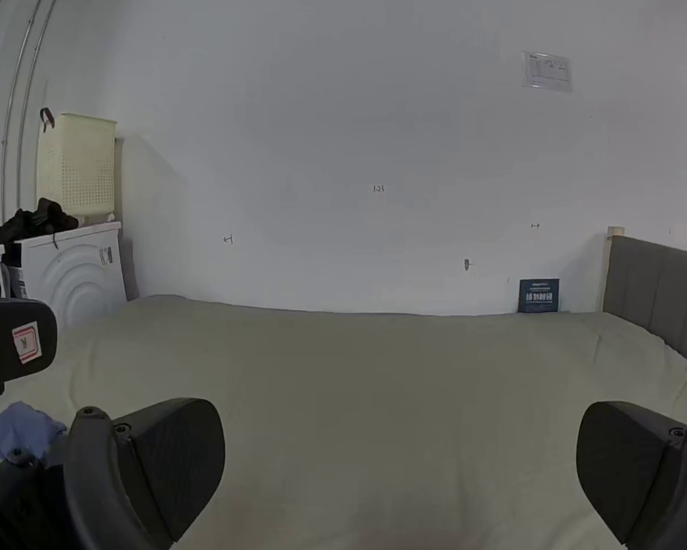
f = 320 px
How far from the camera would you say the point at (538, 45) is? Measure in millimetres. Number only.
870
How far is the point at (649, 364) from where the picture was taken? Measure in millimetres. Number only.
524
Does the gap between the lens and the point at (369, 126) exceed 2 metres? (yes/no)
no
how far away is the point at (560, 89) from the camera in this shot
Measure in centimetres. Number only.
89.8
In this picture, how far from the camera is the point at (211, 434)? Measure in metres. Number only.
0.087
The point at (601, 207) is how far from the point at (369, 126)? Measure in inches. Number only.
39.2
